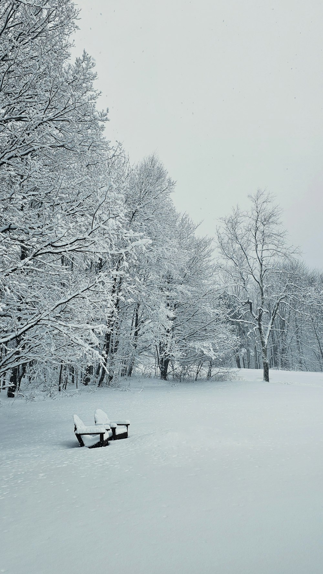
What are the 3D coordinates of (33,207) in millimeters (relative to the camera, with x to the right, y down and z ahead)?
(-4308, -2668, 10320)

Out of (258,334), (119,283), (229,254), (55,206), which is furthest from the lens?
(258,334)

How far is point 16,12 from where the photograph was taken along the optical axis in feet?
21.2

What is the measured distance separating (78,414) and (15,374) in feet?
13.0

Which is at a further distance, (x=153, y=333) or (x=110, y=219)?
(x=153, y=333)

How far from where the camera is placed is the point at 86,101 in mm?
6457

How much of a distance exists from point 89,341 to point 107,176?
3809 mm

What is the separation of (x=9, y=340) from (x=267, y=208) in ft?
54.5

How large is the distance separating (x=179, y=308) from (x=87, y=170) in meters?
12.0

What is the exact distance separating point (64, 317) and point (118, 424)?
102 inches

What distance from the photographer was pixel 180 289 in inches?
642

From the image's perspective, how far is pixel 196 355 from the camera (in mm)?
17953

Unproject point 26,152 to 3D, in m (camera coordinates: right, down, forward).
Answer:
(-2.76, -2.75, 6.30)

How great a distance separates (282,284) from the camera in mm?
22672

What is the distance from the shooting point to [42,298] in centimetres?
668

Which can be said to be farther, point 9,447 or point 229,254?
point 229,254

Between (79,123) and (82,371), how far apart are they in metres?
9.91

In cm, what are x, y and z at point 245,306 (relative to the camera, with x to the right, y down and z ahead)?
(630, 148, 2288)

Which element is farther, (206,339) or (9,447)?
(206,339)

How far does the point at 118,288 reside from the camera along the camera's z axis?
1274 centimetres

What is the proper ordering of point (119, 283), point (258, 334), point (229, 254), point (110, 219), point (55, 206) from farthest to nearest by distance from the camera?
point (258, 334), point (229, 254), point (119, 283), point (55, 206), point (110, 219)

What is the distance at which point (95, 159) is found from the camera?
7.29m

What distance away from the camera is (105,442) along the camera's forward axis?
6160 mm
